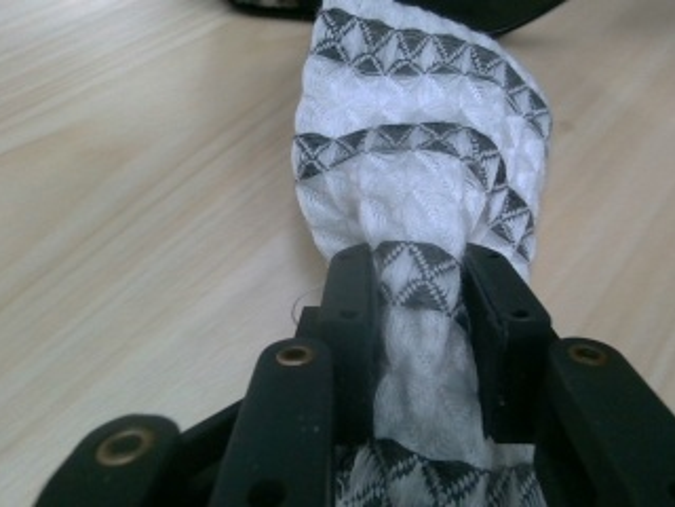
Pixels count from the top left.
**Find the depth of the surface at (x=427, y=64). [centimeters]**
It's 10.2 centimeters away.

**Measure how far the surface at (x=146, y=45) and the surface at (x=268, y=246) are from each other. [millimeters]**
Approximately 86 millimeters.

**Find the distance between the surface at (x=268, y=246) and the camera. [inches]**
Somewhere near 5.2 inches.

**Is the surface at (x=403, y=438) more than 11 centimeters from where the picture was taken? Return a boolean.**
False

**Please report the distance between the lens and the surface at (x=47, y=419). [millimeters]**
The surface at (x=47, y=419) sits about 110 millimeters away.

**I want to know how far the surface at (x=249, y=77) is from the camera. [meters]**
It's 0.158 meters away.

